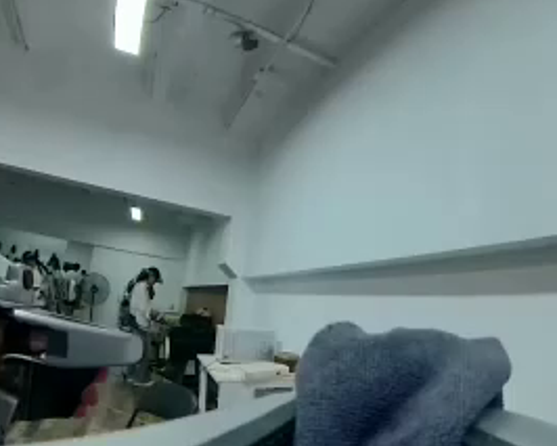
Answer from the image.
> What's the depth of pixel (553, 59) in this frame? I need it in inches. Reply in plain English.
Roughly 28.9 inches from the viewpoint.
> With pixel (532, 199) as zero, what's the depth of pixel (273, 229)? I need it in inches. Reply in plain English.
Looks like 81.3 inches.
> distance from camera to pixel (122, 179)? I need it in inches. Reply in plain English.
Depth: 129.1 inches.
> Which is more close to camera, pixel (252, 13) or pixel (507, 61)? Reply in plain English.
Looks like pixel (507, 61).
